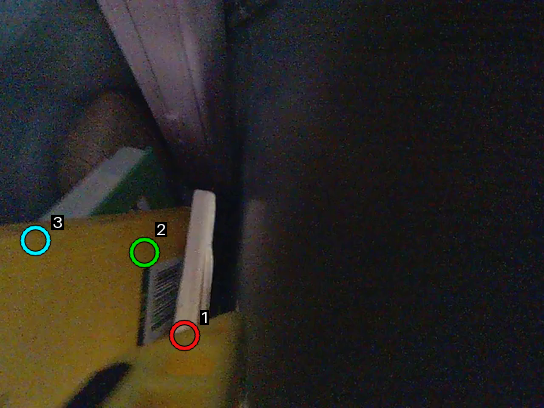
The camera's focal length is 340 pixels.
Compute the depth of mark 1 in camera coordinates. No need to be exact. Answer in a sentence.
Along the camera's viewing axis, mark 1 is 75 mm out.
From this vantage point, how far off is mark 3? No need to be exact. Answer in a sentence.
Mark 3 has a depth from the camera of 76 mm.
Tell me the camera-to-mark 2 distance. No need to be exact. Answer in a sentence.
Measured from the camera, mark 2 is 115 mm away.
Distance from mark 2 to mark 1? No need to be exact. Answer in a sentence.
distance from mark 1 to mark 2 is roughly 48 mm
